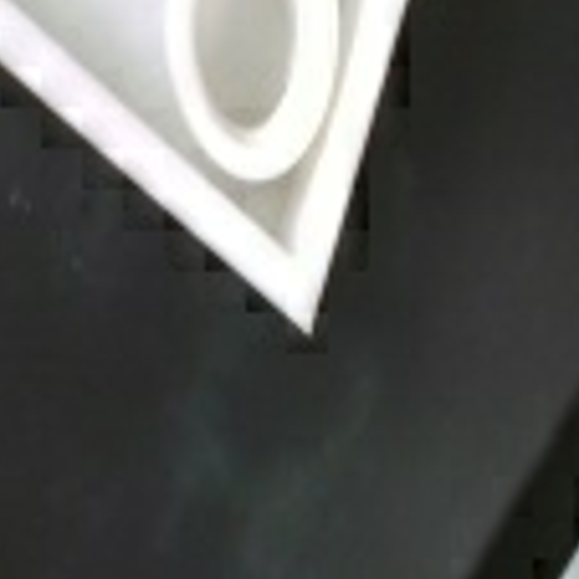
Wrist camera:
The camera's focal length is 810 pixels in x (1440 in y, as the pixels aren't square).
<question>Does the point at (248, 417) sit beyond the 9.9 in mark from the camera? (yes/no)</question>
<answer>No.</answer>
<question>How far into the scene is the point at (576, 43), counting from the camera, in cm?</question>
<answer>20.4</answer>
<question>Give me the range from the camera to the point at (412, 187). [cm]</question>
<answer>19.8</answer>
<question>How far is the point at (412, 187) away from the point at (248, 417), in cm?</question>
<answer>5.0</answer>
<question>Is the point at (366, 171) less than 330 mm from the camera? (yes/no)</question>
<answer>Yes.</answer>
